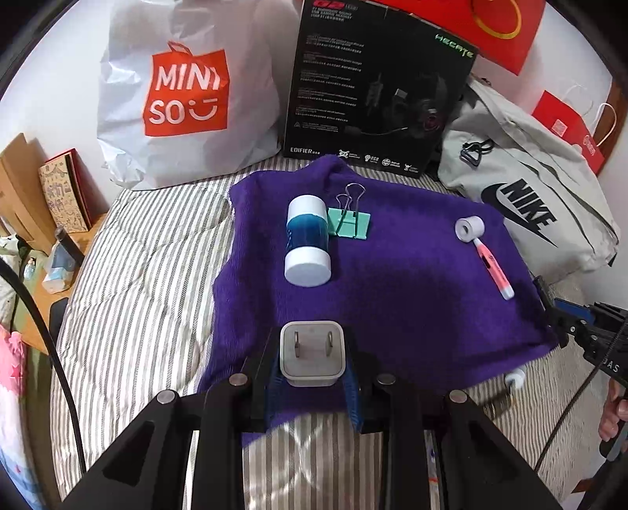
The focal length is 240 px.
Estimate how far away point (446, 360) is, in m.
0.178
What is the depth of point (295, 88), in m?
0.215
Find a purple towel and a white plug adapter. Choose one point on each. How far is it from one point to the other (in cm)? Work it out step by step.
Purple towel: at (393, 275), depth: about 21.7 cm
White plug adapter: at (312, 353), depth: about 9.7 cm
Gap across the image: about 8.2 cm
Depth gap = 21.7 - 9.7 = 12.0 cm
Straight-line distance = sqrt(gap across the image^2 + depth gap^2) = sqrt(8.2^2 + 12.0^2) = 14.5 cm
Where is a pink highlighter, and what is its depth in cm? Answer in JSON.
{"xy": [495, 267], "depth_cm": 23.2}
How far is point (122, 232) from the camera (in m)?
0.209
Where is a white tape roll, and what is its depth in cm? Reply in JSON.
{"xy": [469, 228], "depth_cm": 24.3}
